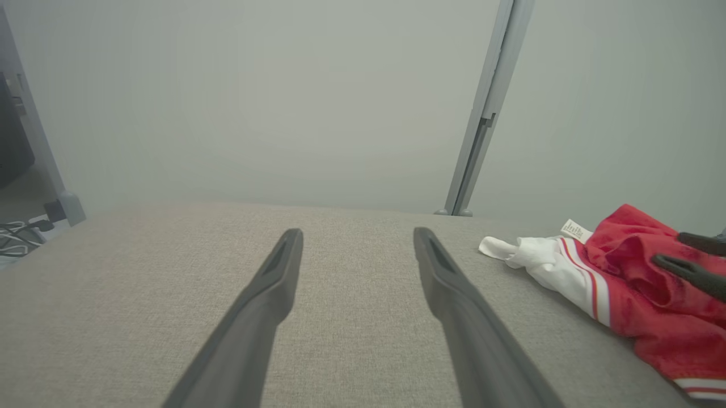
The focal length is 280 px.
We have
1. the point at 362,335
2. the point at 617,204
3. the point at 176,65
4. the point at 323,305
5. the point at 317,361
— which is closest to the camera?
the point at 317,361

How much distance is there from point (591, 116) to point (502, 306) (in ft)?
2.177

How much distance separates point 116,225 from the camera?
13.00 inches

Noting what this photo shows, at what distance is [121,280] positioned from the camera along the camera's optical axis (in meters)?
0.246

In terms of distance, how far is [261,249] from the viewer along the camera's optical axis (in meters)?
0.303

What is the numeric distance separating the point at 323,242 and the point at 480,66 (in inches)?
21.07

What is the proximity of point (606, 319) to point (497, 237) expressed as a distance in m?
0.164

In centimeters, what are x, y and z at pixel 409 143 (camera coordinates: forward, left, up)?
(66.7, -11.4, 12.8)

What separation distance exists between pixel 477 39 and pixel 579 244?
0.476 meters

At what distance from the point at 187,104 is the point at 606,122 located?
973mm

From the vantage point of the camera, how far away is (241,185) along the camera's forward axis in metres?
0.673

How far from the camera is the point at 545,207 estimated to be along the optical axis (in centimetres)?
77.2

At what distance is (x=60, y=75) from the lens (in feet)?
1.722

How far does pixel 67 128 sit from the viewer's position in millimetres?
572

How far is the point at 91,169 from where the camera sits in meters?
0.616

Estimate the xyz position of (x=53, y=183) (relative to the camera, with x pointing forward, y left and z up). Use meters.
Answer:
(0.616, 0.714, 0.034)

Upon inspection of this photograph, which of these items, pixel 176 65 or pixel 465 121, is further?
pixel 465 121

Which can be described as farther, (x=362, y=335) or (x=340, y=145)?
(x=340, y=145)

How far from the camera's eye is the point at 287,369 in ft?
0.613

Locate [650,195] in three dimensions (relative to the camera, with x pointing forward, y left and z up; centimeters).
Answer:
(75.9, -82.2, 0.5)

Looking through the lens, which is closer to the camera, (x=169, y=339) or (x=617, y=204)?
(x=169, y=339)

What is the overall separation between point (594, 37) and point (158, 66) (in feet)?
3.023

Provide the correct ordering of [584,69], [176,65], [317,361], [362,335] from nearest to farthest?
1. [317,361]
2. [362,335]
3. [176,65]
4. [584,69]
